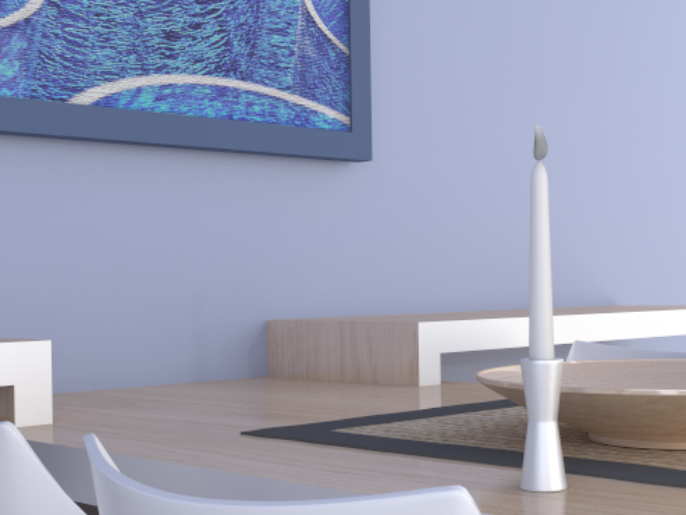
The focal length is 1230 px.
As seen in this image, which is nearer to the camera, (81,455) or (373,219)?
(81,455)

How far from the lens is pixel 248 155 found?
266cm

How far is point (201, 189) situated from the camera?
101 inches

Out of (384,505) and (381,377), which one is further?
(381,377)

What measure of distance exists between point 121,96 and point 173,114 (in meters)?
0.12

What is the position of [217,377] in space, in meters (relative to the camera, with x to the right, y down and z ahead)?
(-0.26, 0.25, 2.59)

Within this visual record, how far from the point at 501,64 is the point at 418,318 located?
911mm

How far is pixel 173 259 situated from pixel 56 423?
2.45 ft

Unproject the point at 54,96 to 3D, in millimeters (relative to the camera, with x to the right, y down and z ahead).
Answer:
(-521, -291, 2280)

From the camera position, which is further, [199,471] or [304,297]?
[304,297]

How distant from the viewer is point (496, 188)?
126 inches

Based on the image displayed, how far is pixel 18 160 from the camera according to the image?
7.56 feet

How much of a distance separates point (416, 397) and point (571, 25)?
5.46 feet

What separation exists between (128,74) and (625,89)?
174 cm

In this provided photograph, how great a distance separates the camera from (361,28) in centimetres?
279

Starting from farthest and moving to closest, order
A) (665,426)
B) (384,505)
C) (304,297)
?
(304,297) → (665,426) → (384,505)

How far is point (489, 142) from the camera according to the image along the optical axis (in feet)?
10.4

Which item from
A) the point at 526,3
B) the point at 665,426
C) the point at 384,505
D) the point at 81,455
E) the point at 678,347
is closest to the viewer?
the point at 384,505

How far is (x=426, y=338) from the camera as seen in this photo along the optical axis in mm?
2352

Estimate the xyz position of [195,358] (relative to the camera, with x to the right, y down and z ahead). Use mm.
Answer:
(-302, 208, 2554)

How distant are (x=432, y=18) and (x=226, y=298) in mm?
932

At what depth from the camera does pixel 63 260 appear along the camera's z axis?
2.36 meters

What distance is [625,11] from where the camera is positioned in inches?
142
